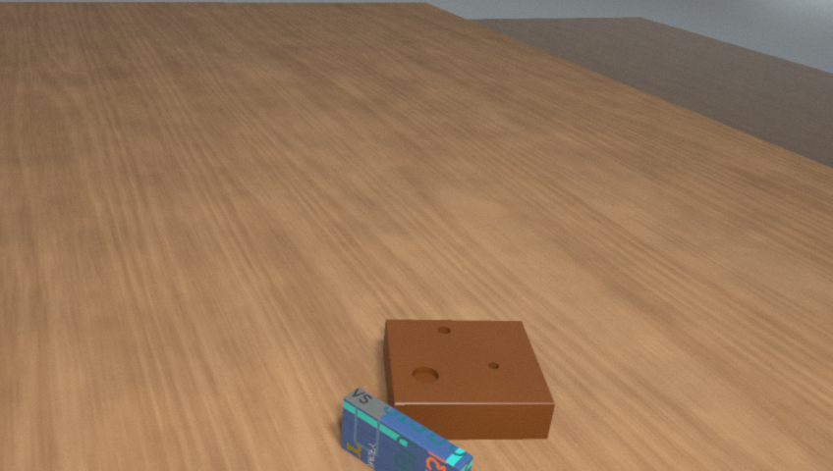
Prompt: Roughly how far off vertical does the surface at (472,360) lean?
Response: Roughly 90 degrees

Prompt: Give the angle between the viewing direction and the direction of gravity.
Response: Roughly 63 degrees

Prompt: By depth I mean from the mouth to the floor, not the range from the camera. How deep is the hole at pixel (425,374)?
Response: Roughly 0.004 meters

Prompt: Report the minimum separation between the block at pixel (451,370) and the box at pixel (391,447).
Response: Roughly 0.010 meters

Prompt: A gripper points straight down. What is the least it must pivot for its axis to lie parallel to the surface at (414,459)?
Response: Roughly 0 degrees

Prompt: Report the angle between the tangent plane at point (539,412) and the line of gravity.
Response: Roughly 0 degrees

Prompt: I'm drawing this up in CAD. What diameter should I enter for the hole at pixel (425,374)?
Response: Roughly 0.013 meters

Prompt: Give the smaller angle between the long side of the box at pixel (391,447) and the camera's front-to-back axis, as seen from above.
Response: Roughly 55 degrees

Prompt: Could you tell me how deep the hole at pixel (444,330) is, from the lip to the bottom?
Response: Roughly 0.004 meters

